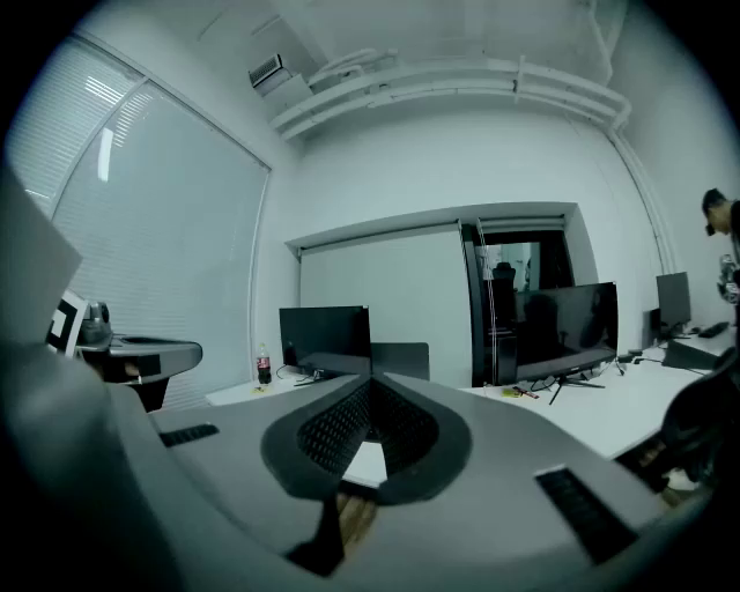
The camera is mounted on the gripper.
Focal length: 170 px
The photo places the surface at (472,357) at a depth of 38 inches.
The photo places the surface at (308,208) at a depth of 53 inches.
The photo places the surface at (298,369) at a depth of 46 inches.
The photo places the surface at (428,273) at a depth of 44 inches.
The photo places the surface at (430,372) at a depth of 40 inches.
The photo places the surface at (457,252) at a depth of 42 inches.
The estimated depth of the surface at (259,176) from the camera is 46 inches.
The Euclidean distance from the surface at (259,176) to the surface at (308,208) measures 20 inches.
